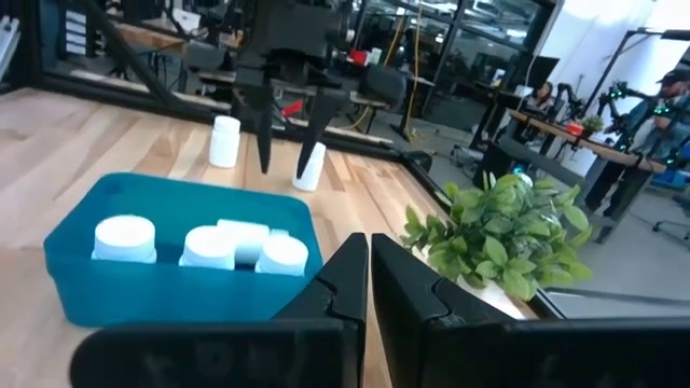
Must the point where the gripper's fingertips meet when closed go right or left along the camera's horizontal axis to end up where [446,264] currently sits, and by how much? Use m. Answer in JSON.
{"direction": "right", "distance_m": 0.083}

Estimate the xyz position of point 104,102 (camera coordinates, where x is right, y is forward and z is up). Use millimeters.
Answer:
(-434, 630, 160)

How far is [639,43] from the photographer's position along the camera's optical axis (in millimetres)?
3195

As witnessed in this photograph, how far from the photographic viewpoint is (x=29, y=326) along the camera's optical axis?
0.235 metres

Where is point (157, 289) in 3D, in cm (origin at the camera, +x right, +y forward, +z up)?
(-12.4, 23.2, -6.6)

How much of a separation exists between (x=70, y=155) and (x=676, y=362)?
55.9 cm

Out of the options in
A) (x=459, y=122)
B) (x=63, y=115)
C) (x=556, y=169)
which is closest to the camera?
(x=63, y=115)

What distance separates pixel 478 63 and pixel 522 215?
4671 mm

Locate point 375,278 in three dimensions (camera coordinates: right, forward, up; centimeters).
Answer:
(0.9, 9.2, -2.3)

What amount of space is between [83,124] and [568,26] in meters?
5.224

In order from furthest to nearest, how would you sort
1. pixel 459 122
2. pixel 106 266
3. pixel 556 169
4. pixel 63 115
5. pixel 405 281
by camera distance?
pixel 459 122 → pixel 556 169 → pixel 63 115 → pixel 106 266 → pixel 405 281

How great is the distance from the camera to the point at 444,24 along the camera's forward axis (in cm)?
428.8

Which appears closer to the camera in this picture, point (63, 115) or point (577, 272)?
point (577, 272)

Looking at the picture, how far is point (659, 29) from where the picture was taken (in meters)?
3.097

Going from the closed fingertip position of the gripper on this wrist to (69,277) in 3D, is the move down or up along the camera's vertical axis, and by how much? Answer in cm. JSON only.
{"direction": "down", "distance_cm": 3.6}

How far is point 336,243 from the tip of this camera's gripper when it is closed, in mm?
336

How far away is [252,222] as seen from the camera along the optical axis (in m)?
0.360

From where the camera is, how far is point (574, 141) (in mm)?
2802

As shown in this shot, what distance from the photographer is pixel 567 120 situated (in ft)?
10.303

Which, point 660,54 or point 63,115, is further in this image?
point 660,54

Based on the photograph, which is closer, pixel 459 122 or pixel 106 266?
pixel 106 266

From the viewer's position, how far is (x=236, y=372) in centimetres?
3.5

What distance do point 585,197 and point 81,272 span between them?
11.725 feet

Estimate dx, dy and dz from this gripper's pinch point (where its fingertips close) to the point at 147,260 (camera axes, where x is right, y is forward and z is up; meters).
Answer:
(-0.149, 0.137, -0.031)

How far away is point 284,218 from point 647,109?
3560 millimetres

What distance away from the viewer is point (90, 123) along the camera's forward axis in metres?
0.538

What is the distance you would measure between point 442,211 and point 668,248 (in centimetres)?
428.5
